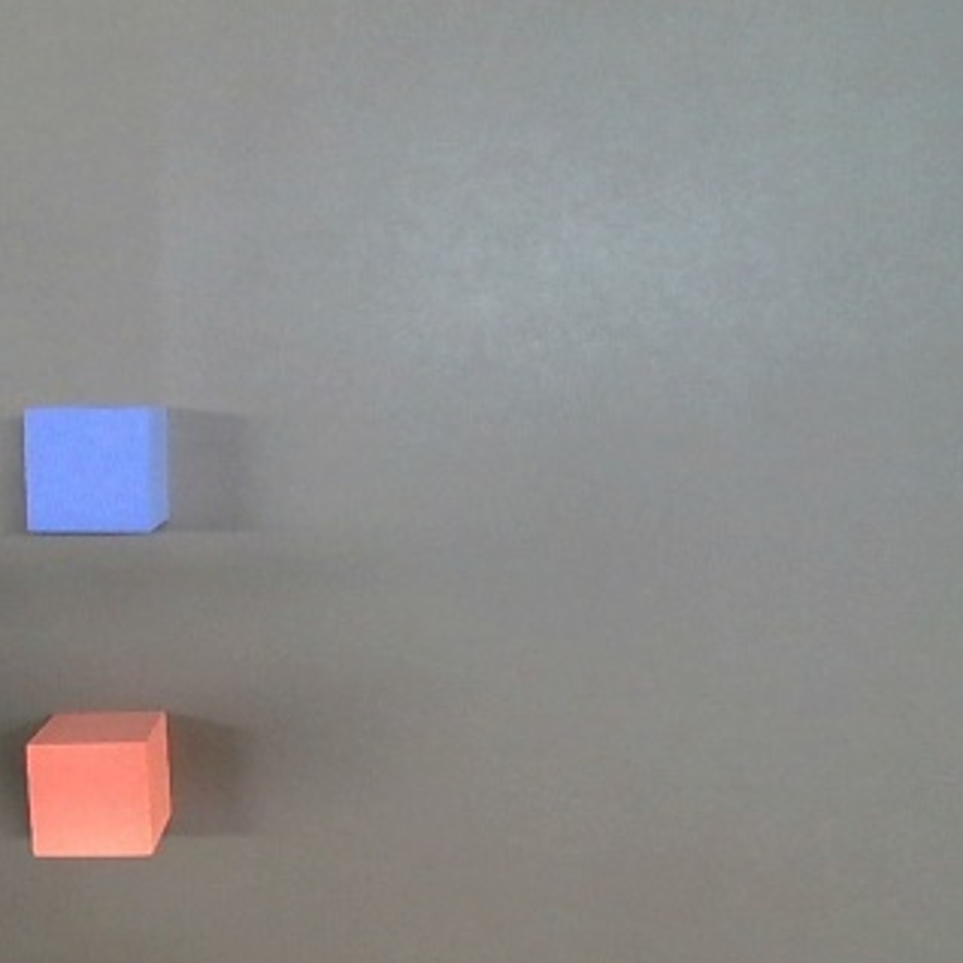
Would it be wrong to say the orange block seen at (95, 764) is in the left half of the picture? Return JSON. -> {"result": "no"}
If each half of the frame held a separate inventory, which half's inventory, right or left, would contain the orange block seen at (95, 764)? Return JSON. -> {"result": "left"}
